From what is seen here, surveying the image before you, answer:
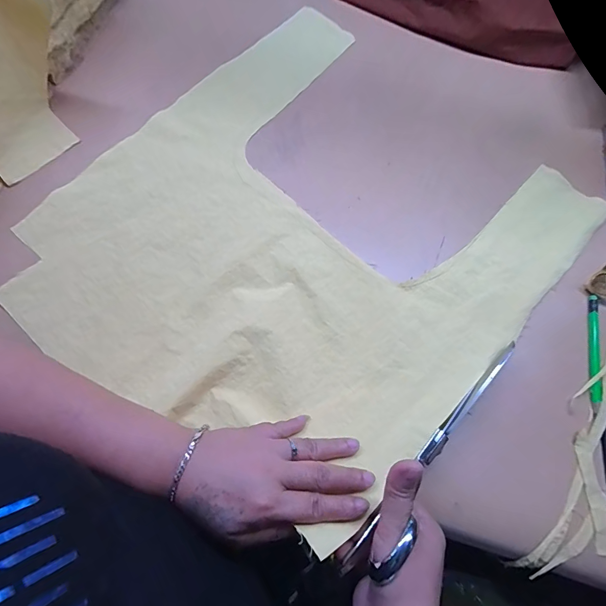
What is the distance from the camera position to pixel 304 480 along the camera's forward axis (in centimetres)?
25.2

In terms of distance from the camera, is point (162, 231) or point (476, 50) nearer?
point (162, 231)

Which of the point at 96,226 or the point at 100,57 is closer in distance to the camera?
the point at 96,226

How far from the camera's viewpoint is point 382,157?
17.02 inches

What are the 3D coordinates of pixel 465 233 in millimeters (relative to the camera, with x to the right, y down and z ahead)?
(176, -74, 398)

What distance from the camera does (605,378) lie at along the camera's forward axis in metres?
0.339

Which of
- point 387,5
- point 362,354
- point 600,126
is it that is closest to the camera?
point 362,354

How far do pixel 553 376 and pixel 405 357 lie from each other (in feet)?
0.465

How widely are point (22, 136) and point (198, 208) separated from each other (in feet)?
0.710

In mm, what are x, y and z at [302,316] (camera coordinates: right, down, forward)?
(-1, 14, 359)

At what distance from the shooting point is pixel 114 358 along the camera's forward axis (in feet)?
1.127

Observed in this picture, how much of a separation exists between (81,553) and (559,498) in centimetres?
34.8

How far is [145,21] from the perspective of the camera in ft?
1.613

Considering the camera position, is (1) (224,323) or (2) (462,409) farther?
(1) (224,323)

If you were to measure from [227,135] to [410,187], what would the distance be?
0.722 ft

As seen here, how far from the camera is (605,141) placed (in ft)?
1.449

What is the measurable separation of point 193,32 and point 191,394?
497 millimetres

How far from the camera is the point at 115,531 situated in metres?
0.174

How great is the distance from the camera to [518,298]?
0.369 metres

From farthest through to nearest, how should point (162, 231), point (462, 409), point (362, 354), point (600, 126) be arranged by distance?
point (600, 126)
point (162, 231)
point (362, 354)
point (462, 409)

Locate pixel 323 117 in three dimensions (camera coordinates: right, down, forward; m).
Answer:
(0.025, -0.226, 0.455)

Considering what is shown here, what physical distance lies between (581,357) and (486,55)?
15.43 inches

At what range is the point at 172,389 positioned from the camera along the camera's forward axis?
1.059 feet
